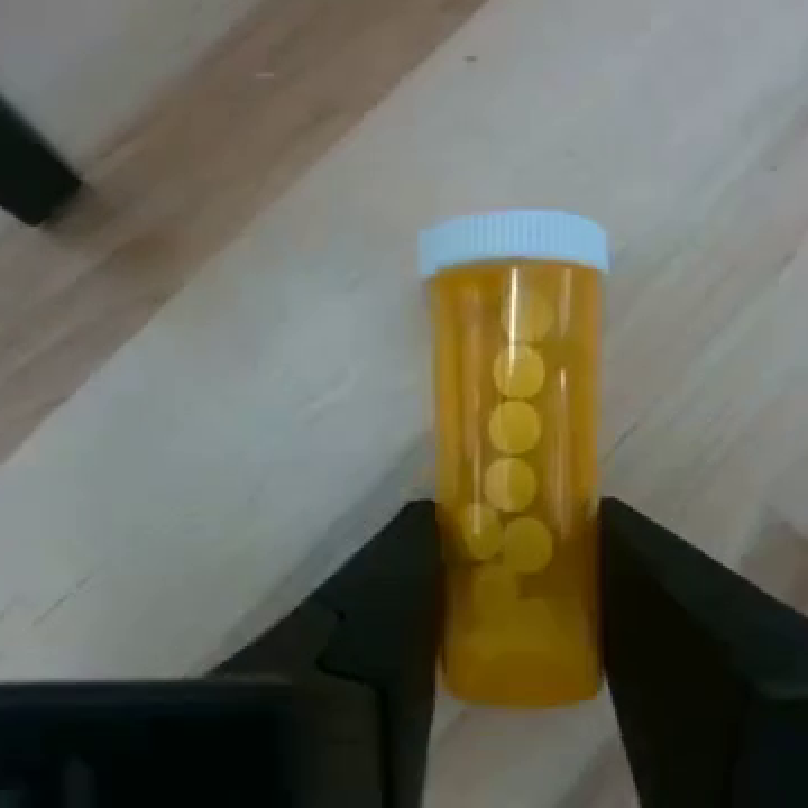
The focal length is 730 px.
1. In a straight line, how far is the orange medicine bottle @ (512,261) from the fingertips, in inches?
1.6 inches
